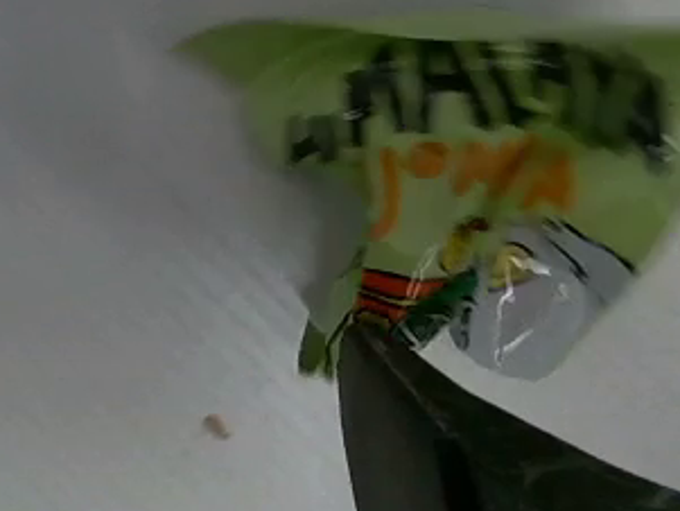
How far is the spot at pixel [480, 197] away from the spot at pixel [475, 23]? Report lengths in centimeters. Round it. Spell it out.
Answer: three centimetres
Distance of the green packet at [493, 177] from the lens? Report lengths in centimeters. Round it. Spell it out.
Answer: fifteen centimetres
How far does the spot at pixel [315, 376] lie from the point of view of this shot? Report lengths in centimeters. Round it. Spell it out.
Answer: nineteen centimetres
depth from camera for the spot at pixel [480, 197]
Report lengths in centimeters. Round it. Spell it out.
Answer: fifteen centimetres
